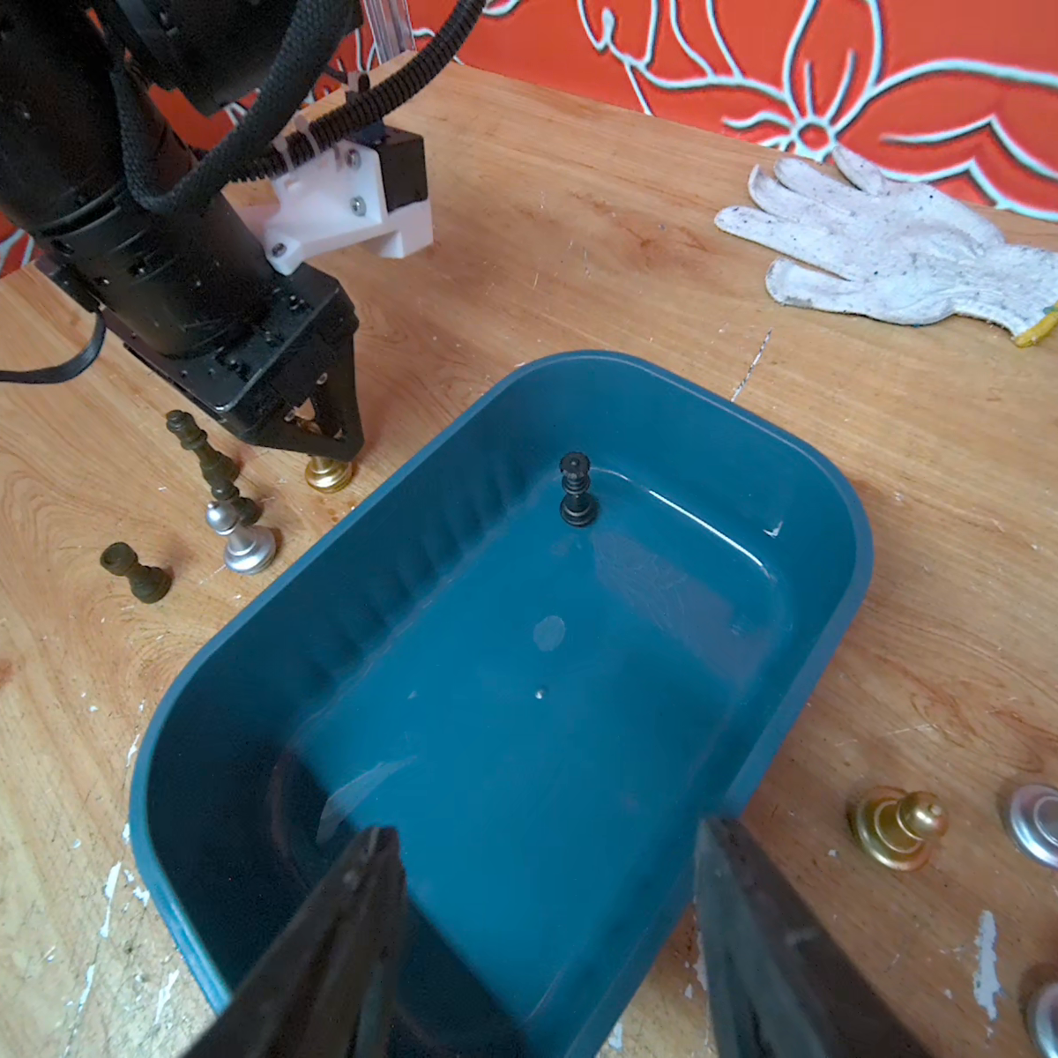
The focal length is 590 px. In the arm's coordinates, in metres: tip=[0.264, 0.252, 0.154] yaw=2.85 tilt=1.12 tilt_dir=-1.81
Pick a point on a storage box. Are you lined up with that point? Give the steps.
Storage box: at (836, 551)
Going straight down, the gripper lands at: (587, 933)
Error right in the picture ≈ 0.097 m
Error up in the picture ≈ 0.108 m
Picture right, in the arm's axes = (cos(yaw), sin(yaw)) = (cos(2.85), sin(2.85)) = (-0.958, 0.287)
Picture up, in the arm's axes = (-sin(yaw), cos(yaw)) = (-0.287, -0.958)
Move = error right × picture right + error up × picture up = 0.097 × (-0.958, 0.287) + 0.108 × (-0.287, -0.958) = (-0.124, -0.076) m
Goal = tip + move = (0.264, 0.252) + (-0.124, -0.076) = (0.140, 0.176) m
Distance to move = √((-0.124)² + (-0.076)²) = 0.145 m
Lined up (within 0.02 m)? 0.145 ≥ 0.02, so no
